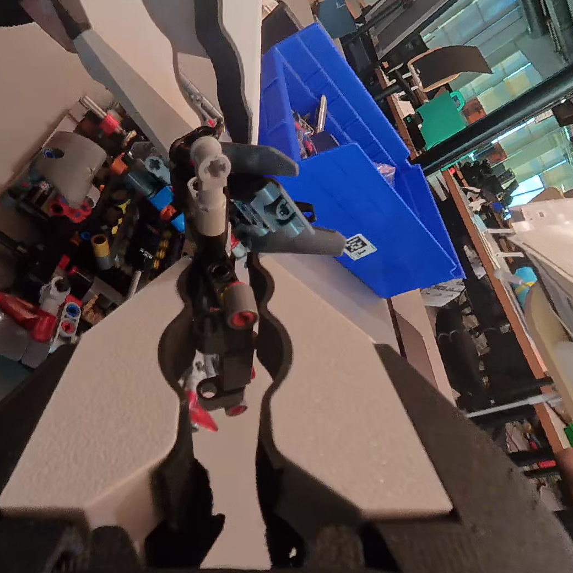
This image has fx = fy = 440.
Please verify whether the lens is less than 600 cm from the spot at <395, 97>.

Yes

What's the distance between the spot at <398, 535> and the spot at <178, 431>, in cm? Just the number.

3.6

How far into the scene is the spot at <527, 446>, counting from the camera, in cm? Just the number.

372.1

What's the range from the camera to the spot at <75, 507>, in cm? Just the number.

5.8

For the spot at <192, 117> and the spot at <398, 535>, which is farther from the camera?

spot at <192, 117>

